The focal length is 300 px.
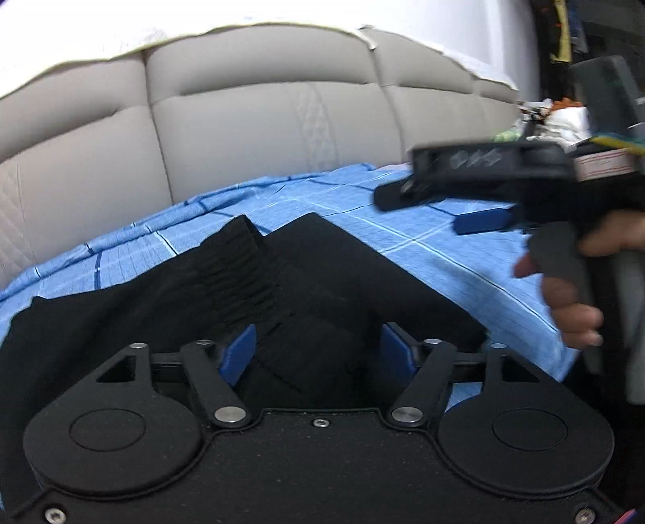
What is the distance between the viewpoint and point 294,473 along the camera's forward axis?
44 millimetres

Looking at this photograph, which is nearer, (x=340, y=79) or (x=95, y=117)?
(x=95, y=117)

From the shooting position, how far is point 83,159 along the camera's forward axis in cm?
40.6

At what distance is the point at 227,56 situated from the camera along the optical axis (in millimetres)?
545

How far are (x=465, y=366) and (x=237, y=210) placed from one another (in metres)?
0.463

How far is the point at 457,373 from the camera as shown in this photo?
8.6 centimetres

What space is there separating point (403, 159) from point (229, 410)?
0.944 metres

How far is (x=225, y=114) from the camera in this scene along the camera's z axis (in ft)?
1.845

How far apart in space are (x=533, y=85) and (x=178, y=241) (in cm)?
339.5

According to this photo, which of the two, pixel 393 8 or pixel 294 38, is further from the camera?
pixel 393 8

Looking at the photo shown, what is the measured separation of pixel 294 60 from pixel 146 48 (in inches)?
14.56

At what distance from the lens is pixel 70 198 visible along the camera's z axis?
39.4 cm

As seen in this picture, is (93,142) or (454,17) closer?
(93,142)

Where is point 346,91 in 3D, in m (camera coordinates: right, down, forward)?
(0.066, -0.470, 0.734)

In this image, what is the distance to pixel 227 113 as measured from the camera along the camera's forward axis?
565 mm

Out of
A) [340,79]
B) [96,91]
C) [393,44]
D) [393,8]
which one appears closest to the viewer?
[96,91]

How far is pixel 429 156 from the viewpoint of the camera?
156mm

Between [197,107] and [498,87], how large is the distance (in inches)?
64.24

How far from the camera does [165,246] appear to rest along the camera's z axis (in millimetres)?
363

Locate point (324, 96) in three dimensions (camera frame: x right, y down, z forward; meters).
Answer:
(0.005, -0.419, 0.684)

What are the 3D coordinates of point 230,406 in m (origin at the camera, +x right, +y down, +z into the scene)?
(-0.022, 0.034, 0.063)

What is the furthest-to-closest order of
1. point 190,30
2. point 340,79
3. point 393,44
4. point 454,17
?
point 454,17 > point 393,44 > point 340,79 > point 190,30

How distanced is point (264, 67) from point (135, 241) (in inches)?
19.54
